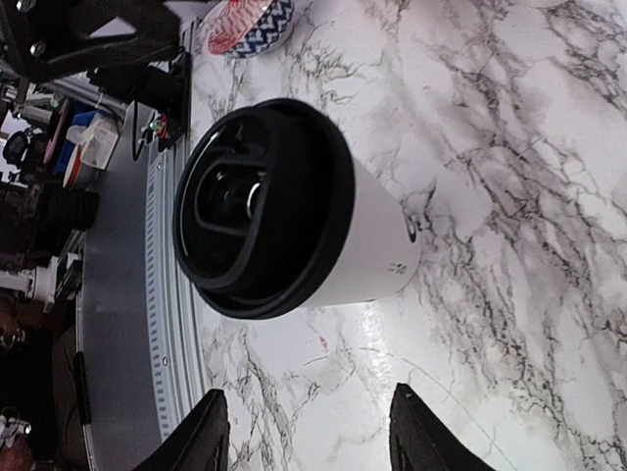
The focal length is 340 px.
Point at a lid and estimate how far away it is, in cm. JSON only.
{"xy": [266, 193], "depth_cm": 9.7}
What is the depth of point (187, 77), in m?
0.482
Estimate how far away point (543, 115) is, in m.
0.156
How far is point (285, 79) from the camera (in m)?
0.315
